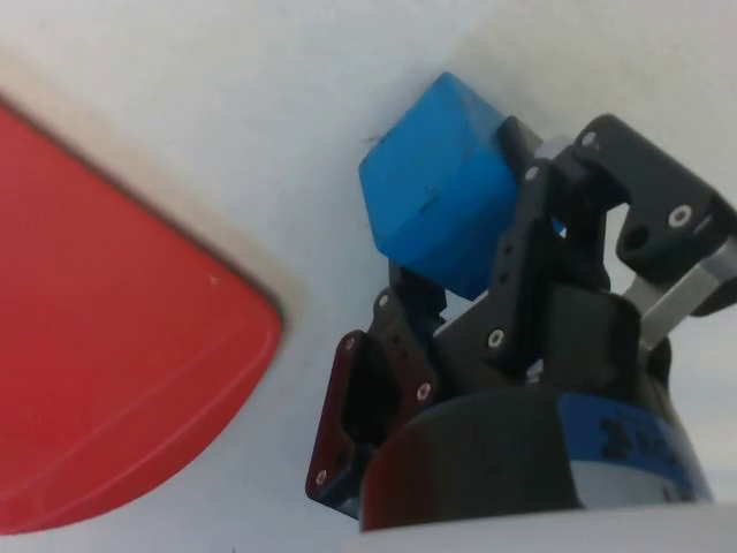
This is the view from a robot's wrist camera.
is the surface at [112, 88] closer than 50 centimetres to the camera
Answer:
yes
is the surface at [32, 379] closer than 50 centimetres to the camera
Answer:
yes
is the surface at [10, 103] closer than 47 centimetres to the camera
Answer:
yes
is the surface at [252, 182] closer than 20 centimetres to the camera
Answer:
no
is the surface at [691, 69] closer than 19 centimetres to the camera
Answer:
no
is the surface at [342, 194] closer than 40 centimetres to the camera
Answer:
yes
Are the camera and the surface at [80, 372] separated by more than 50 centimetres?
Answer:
no
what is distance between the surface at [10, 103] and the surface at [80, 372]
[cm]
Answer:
14.8 centimetres
